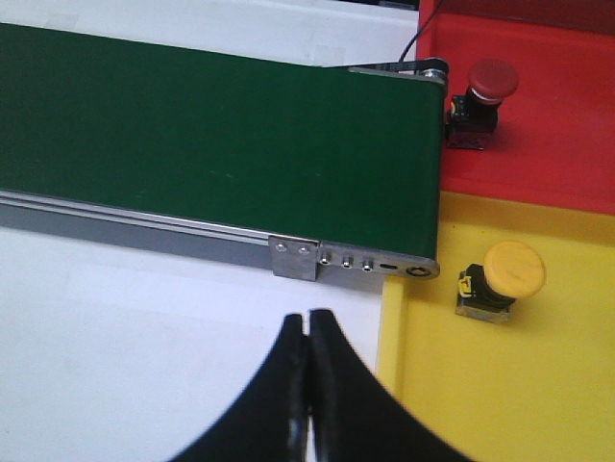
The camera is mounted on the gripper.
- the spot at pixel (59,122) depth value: 349mm
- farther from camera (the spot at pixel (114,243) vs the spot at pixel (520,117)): The spot at pixel (520,117)
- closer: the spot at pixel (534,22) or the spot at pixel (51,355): The spot at pixel (51,355)
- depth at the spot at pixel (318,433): 93mm
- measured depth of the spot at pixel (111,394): 332mm
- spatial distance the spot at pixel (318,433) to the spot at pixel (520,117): 424mm
